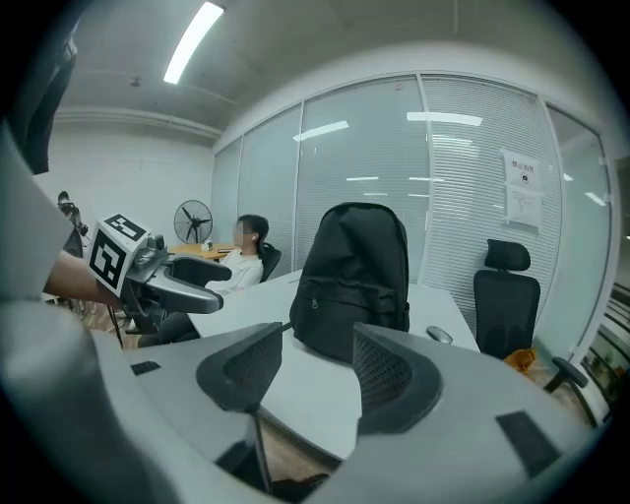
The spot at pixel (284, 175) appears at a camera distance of 1.35 m.
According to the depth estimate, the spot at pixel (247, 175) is 1.65 m from the camera.
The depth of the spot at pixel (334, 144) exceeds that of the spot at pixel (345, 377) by 0.78 m.
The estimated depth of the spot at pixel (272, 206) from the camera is 1.48 m.
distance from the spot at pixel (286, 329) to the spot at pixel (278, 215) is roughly 1.21 m
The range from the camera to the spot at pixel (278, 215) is 1.44 m.
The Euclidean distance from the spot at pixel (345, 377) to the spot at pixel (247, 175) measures 2.07 m.
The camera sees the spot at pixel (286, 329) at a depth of 0.44 m.
